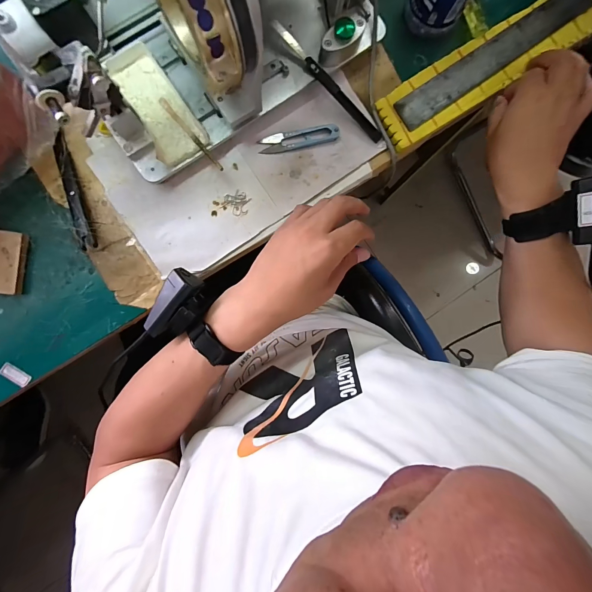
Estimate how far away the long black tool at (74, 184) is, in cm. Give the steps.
Edge pixels: (58, 128), (91, 249)
Physical span parallel to the image plane ≈ 14.8 cm
Apparent span = sqrt((91 - 58)^2 + (249 - 128)^2) = 125 px
Focal length ≈ 300 px
Depth = focal length * physical span / apparent span = 300 * 14.8 / 125 = 35.5 cm
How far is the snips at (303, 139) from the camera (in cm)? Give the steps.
Edge pixels: (260, 151), (340, 135)
Physical span parallel to the image plane ≈ 10.3 cm
Apparent span = sqrt((340 - 260)^2 + (151 - 135)^2) = 82 px
Depth = focal length * physical span / apparent span = 300 * 10.3 / 82 = 37.7 cm
